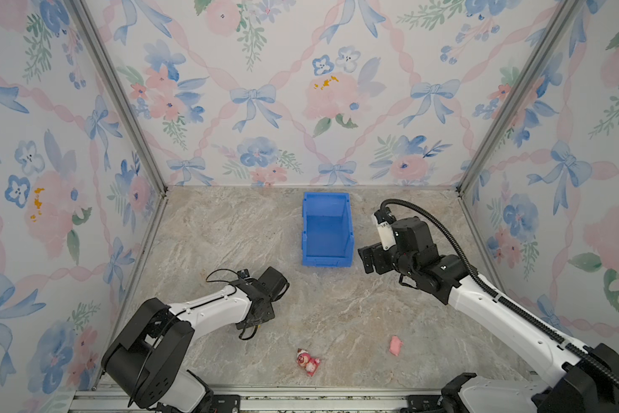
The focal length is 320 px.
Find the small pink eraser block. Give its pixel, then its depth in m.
(395, 344), 0.837 m
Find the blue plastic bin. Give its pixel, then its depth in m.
(322, 211), 1.109 m
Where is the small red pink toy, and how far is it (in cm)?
(311, 364), 79.5 cm
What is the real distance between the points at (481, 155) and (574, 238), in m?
0.434
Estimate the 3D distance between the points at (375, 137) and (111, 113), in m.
0.844
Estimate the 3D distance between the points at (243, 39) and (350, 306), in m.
0.807
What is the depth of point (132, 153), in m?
1.067
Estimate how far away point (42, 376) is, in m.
0.676
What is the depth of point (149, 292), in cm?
95.4
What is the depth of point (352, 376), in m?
0.810
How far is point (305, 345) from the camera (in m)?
0.860
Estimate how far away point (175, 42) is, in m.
0.855
